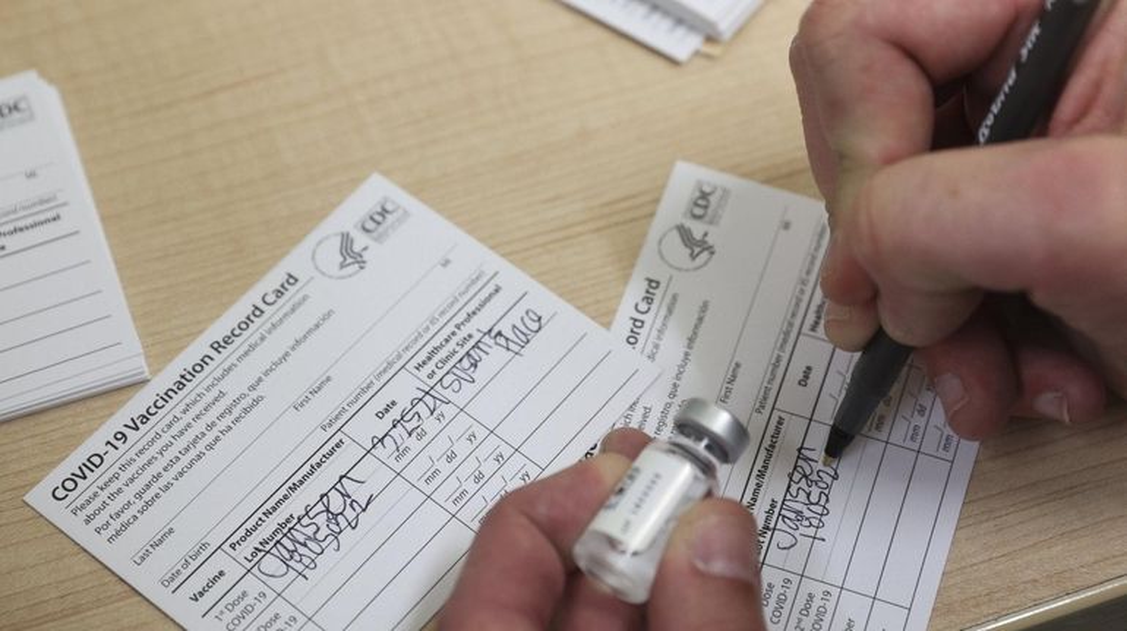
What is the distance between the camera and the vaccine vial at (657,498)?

26.6 centimeters

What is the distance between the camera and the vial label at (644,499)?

26.5 centimeters

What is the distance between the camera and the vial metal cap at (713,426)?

27.4 centimeters

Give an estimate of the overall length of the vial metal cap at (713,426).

1.3 centimeters

